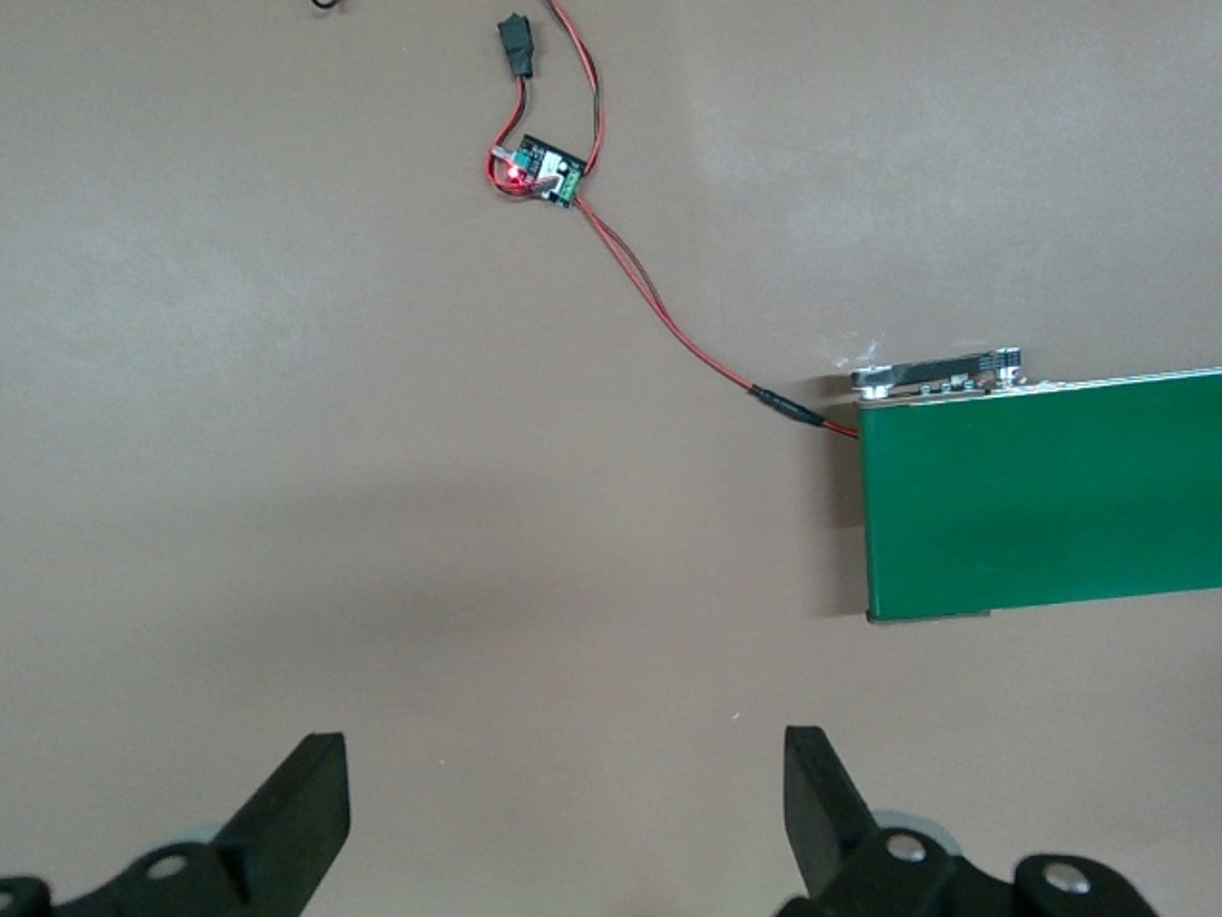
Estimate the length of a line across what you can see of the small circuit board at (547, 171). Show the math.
Physical size ≈ 5.1 cm
Opposite edges: (512, 154), (577, 187)
Apparent size = √((577 - 512)² + (187 - 154)²) = 73 px
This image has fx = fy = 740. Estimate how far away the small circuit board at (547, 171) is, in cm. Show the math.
Distance from the camera = focal length × physical size / apparent size = 740 × 5.1 / 73 = 51.7 cm
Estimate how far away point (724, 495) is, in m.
0.574
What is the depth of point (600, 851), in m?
0.635
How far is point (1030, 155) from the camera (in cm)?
52.1
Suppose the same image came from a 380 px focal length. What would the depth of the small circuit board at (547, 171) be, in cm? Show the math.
Distance from the camera = focal length × physical size / apparent size = 380 × 5.1 / 73 = 26.5 cm
